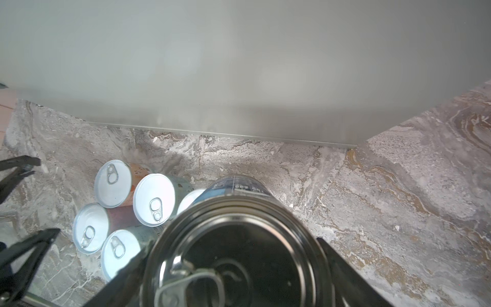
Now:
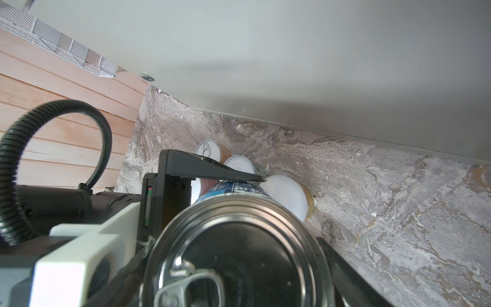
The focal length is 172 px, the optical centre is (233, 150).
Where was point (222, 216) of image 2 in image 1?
moved
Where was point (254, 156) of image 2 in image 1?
[176, 170]
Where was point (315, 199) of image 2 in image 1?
hidden
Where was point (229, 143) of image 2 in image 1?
[145, 160]
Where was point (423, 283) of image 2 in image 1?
hidden
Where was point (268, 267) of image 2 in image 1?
moved
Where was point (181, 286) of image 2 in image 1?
moved
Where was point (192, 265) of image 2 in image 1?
moved
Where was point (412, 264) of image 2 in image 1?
hidden
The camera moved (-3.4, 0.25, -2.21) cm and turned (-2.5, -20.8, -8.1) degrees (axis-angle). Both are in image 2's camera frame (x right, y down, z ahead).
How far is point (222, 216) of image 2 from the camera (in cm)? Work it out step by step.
Match in image 1: it moved, so can't triangulate
Estimated depth ≈ 7.5 cm
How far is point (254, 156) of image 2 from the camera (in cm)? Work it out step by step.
Match in image 1: (176, 170)
Lens distortion: small
With the camera's turn undone = (176, 170) rotated by (2.5, 20.8, 8.1) degrees = (239, 158)
Parallax in x = 239 - 254 = -15 px
Pixels from centre = 239 - 233 = 6 px
Depth = (focal length × move right - pixels from centre × move ahead) / parallax = (172 × (-3.4) - 6 × (-2.21)) / (-15) = (-584.8 - (-13.26)) / (-15) = -571.54 / (-15) = 38.1 cm
